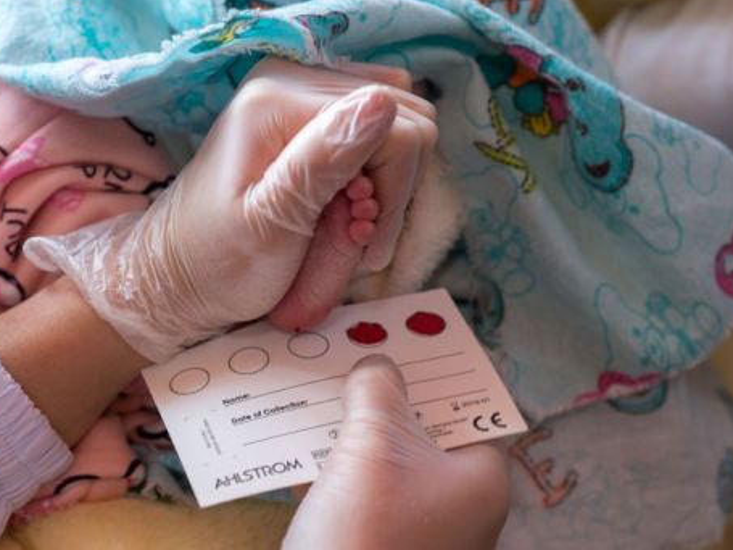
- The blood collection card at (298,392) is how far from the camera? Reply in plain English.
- Close to 58.3cm.
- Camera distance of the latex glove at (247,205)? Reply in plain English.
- 55.8cm.
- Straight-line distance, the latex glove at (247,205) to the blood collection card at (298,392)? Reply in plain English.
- About 7.1cm.
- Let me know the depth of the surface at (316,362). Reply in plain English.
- Somewhere near 59.3cm.
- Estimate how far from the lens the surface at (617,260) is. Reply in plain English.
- About 66.4cm.
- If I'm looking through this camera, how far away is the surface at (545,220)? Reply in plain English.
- 63.8cm from the camera.
